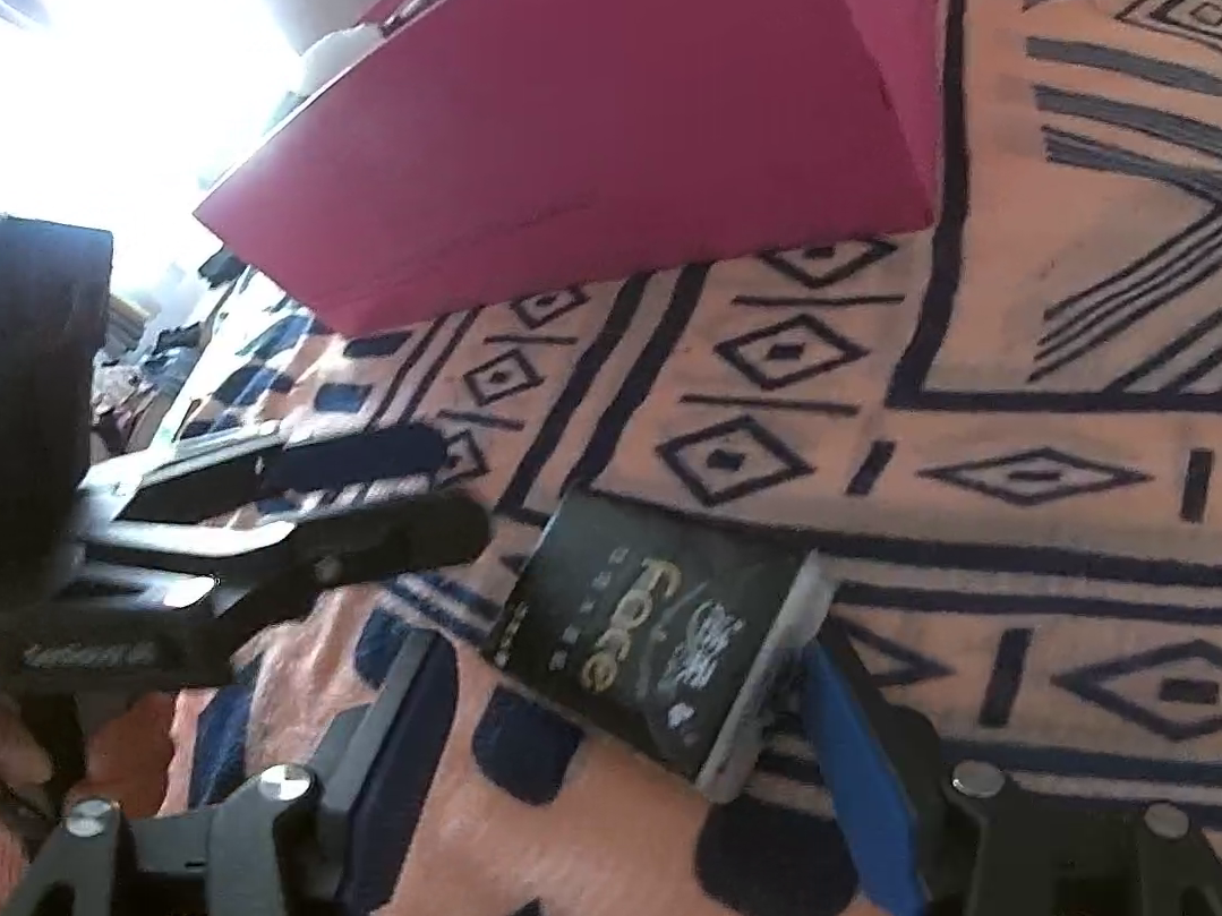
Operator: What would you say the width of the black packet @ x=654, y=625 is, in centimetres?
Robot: 4.2 cm
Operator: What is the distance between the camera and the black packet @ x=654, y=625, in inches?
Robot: 4.8 in
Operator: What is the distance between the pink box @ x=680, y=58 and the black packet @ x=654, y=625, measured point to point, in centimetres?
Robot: 11.9 cm
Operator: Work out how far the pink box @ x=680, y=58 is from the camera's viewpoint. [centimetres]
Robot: 13.4 cm
